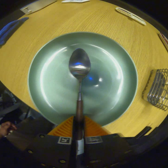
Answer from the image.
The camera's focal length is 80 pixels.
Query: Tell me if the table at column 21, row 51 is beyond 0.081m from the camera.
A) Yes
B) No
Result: A
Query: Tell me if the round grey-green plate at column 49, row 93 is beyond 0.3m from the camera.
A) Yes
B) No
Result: B
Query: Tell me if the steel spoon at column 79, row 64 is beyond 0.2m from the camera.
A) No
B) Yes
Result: A
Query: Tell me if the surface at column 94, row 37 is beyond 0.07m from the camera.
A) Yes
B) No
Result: A
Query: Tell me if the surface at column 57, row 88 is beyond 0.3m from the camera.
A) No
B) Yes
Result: A
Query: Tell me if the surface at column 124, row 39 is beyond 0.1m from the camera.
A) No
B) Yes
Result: B
